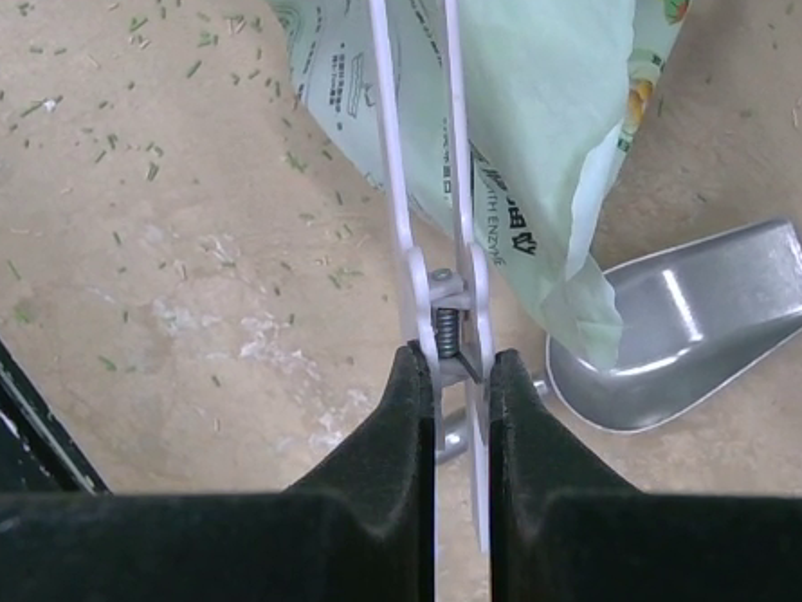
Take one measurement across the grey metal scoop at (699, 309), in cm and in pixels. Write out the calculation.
Physical span: about 13.8 cm
Opposite edges: (556, 395), (800, 249)
Apparent span = sqrt((800 - 556)^2 + (395 - 249)^2) = 284 px
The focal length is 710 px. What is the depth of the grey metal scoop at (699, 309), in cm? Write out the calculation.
Distance from the camera = focal length * physical span / apparent span = 710 * 13.8 / 284 = 34.5 cm
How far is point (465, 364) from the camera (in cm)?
14.2
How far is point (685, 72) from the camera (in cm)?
35.8
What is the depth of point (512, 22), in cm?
18.3
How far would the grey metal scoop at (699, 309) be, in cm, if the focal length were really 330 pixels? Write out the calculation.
Distance from the camera = focal length * physical span / apparent span = 330 * 13.8 / 284 = 16.0 cm
